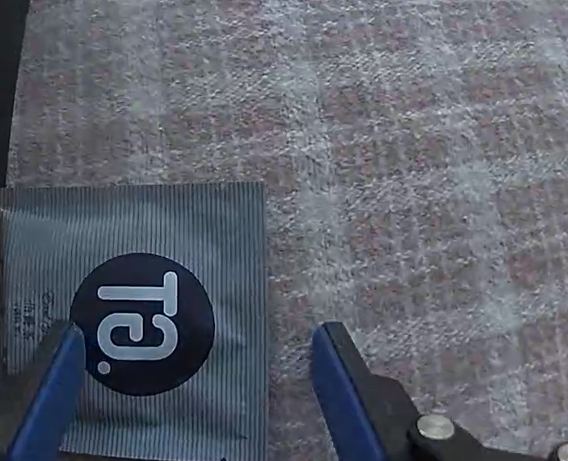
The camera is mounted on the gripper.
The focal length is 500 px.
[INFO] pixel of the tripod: not in this picture
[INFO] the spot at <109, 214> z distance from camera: 5.1 in
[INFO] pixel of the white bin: not in view
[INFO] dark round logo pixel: <145, 326>
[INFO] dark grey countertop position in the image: dark grey countertop not found
